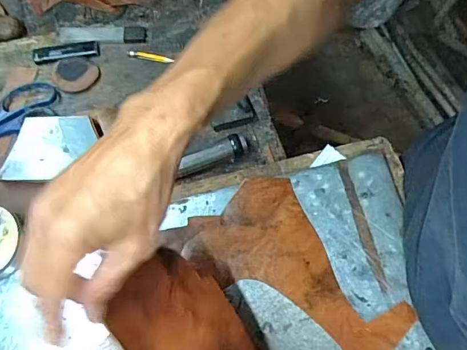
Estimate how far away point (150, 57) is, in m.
0.544
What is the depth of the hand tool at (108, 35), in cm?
55.8
